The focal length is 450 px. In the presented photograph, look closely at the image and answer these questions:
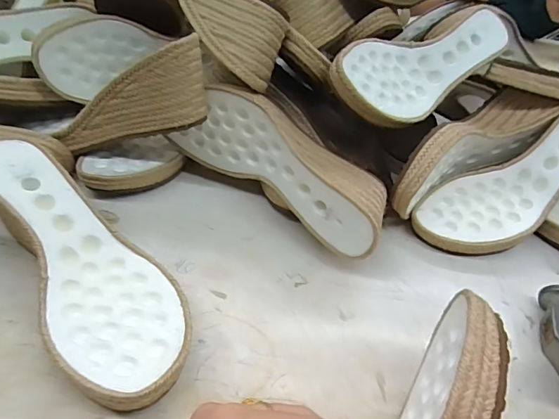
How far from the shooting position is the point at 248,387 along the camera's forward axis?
0.285 metres

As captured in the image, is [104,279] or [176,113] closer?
[104,279]

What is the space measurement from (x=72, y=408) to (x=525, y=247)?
0.410 m

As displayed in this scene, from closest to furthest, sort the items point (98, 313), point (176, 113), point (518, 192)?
point (98, 313) < point (176, 113) < point (518, 192)

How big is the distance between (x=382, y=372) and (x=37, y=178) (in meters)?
0.287

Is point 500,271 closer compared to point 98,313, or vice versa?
point 98,313

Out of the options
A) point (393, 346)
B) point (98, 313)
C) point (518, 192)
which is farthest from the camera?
point (518, 192)

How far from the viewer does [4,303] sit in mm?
321

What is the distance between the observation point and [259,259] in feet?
1.234

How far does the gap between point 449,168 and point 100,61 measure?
0.364 meters

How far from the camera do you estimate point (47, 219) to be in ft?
1.055

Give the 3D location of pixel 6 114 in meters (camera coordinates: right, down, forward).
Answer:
(-0.286, -0.100, 0.474)

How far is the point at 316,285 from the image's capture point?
14.24 inches

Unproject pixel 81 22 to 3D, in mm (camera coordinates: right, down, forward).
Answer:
(-183, -173, 416)

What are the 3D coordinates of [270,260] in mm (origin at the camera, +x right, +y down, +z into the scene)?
(-8, 43, 377)

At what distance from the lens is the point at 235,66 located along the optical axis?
1.236 ft

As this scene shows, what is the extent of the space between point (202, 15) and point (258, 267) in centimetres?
23.0

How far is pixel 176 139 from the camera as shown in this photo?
0.444m

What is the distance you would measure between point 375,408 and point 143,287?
17.3 cm

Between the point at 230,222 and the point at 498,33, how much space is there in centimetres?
33.9

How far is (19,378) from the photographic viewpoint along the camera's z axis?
27.6 centimetres

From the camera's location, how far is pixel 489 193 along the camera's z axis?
0.440 meters
